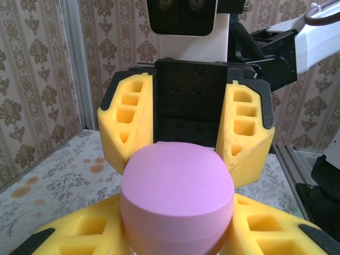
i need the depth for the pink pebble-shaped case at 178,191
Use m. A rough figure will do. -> 0.06 meters or so.
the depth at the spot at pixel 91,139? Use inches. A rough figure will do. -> I'd say 29 inches.
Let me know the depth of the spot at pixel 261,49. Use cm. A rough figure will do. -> I'd estimate 22 centimeters.
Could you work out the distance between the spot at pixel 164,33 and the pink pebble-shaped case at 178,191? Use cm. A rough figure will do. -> ~11 centimeters
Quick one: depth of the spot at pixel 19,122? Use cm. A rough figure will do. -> Roughly 56 centimeters.
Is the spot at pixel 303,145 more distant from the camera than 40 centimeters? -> yes
